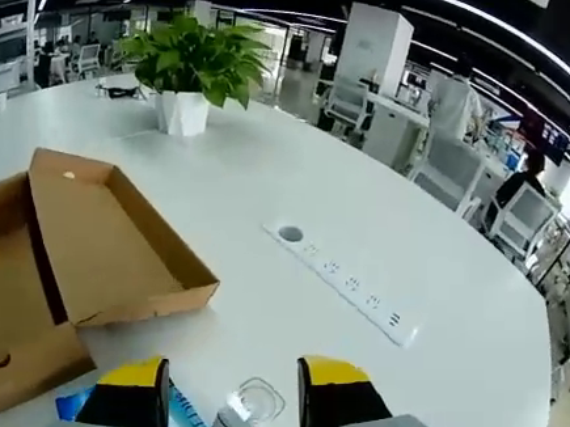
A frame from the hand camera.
Query: What distance separates the spot at pixel (265, 208) from the spot at pixel (185, 313)? I need it in cm. Digits only.
Result: 25.3
Query: What's the straight distance from the spot at pixel (123, 284) over to the spot at pixel (324, 96)? I need it in cm. Digits only.
Result: 363.3
Query: Distance from camera to the spot at pixel (123, 284): does it exceed 30 cm?
Result: no
Query: Which one is closer up, the spot at pixel (324, 96) or the spot at pixel (265, 208)?
Result: spot at pixel (265, 208)
